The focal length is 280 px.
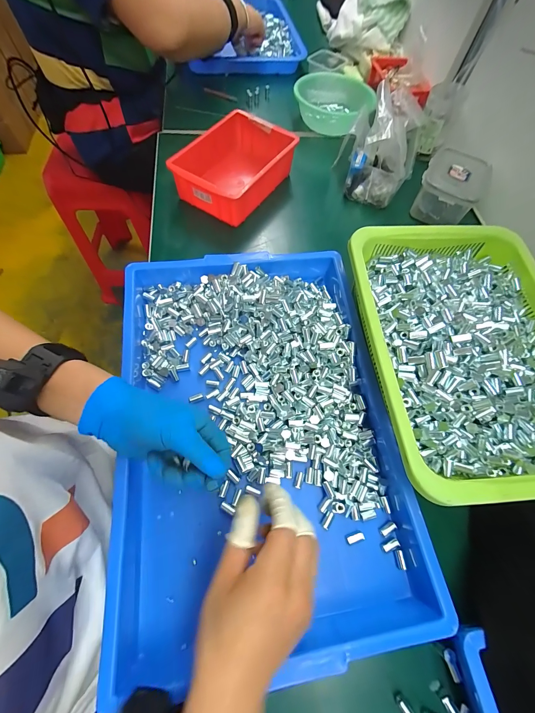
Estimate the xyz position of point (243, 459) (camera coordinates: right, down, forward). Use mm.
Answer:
(-27, 115, 311)

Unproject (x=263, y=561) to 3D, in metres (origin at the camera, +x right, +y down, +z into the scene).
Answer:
(-0.002, 0.137, 0.187)

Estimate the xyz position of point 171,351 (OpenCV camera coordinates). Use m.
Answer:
(-0.123, -0.007, 0.359)

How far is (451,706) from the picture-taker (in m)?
0.245

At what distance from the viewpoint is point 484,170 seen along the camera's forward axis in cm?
47.3

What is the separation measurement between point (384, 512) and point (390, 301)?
24.0cm

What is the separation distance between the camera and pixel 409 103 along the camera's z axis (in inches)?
20.10

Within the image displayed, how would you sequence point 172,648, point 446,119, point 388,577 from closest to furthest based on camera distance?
point 172,648 → point 388,577 → point 446,119

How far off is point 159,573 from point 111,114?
37.48 inches

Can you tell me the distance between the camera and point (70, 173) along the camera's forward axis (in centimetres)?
82.5

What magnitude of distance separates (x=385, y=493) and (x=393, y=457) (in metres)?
0.039

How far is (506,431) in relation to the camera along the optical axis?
28.5 cm

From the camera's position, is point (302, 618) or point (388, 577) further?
point (388, 577)

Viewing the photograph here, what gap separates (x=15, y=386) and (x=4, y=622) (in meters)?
0.144

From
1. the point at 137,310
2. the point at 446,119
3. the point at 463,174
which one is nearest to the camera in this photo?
the point at 137,310

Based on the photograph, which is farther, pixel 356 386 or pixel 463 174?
pixel 463 174

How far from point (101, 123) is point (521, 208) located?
3.091 feet

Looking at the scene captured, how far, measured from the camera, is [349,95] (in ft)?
2.023

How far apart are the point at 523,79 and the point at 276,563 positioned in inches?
27.85

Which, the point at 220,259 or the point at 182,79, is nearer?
the point at 220,259

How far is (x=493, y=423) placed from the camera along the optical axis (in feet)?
0.946

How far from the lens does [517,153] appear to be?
449 millimetres

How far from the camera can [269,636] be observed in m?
0.167
